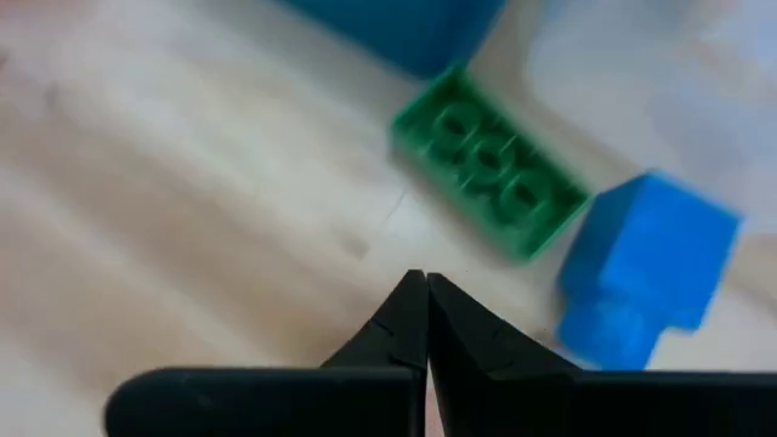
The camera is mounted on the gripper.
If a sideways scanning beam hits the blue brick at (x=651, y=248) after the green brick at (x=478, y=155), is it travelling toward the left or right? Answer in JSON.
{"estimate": "right"}

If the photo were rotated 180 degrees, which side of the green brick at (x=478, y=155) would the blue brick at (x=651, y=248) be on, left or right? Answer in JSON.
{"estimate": "left"}

